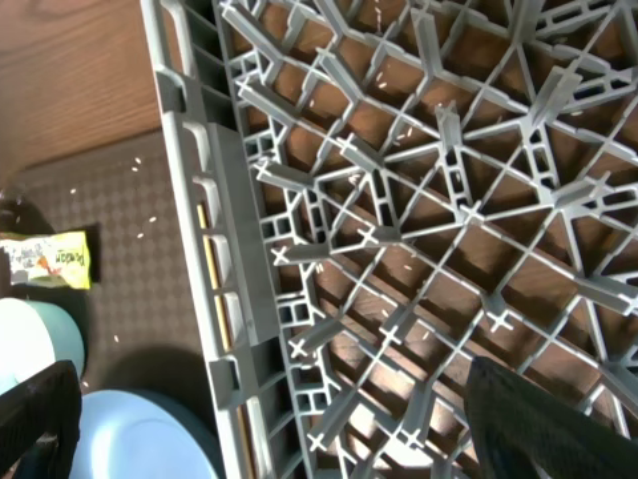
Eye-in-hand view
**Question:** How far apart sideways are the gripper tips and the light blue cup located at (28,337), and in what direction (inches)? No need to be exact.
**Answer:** left: 10

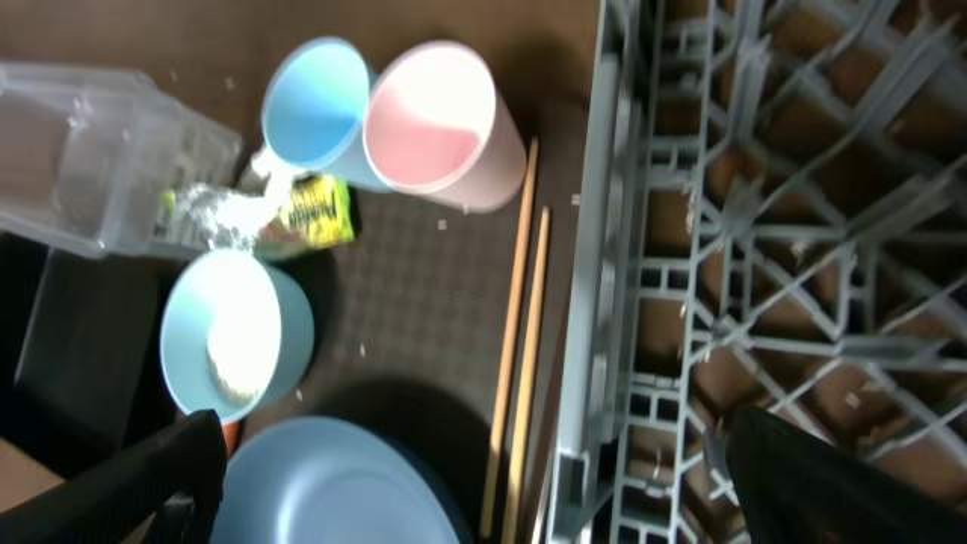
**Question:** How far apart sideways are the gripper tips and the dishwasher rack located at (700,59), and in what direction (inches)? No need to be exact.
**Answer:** right: 5

